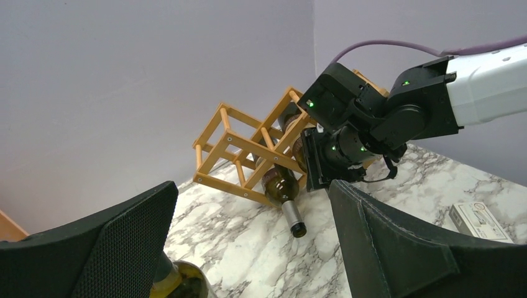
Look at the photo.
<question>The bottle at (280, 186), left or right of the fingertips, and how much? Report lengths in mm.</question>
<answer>Right: 38 mm.</answer>
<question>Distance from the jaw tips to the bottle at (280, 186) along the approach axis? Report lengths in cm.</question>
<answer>21.3 cm.</answer>
